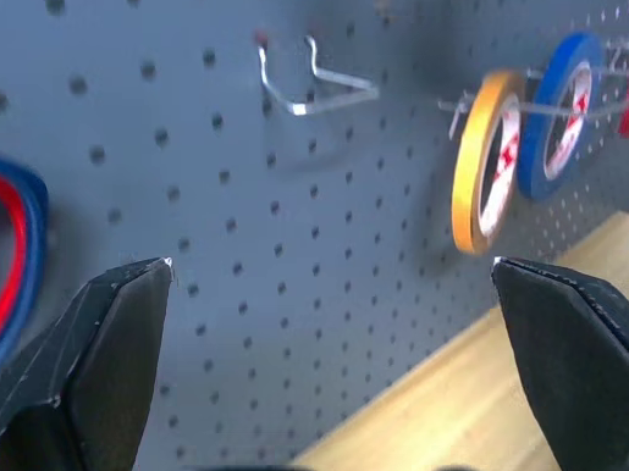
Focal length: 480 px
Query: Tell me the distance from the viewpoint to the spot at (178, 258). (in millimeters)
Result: 203 millimeters
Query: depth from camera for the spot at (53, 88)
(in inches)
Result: 5.8 inches
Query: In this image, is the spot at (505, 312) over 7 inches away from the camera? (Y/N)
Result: N
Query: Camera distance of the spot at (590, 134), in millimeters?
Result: 437 millimeters
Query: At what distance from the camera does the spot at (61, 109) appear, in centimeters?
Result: 15.1 centimeters
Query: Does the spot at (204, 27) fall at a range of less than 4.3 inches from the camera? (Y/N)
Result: N
